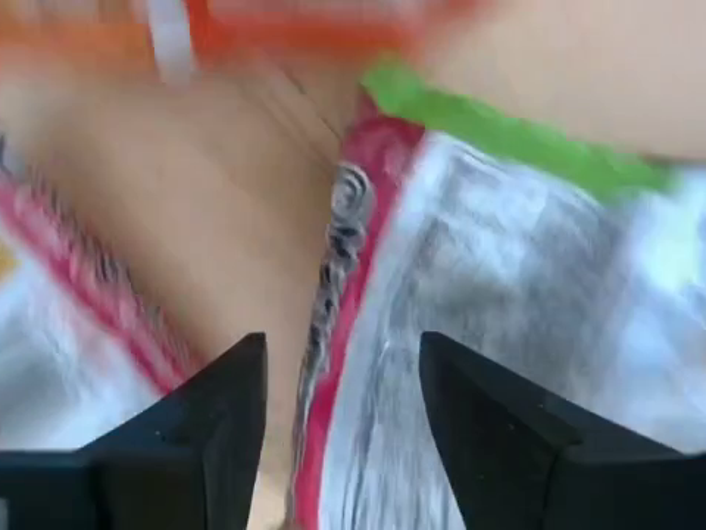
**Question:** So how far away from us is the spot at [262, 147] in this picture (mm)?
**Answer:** Depth: 125 mm.

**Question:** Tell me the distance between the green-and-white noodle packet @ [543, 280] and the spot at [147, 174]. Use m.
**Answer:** Around 0.106 m.

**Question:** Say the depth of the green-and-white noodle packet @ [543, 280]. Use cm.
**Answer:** Close to 11.4 cm.

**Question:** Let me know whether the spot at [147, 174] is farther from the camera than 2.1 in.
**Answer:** yes

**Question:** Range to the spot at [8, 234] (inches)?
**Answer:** That's 4.2 in.

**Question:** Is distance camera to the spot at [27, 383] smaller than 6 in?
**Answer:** yes

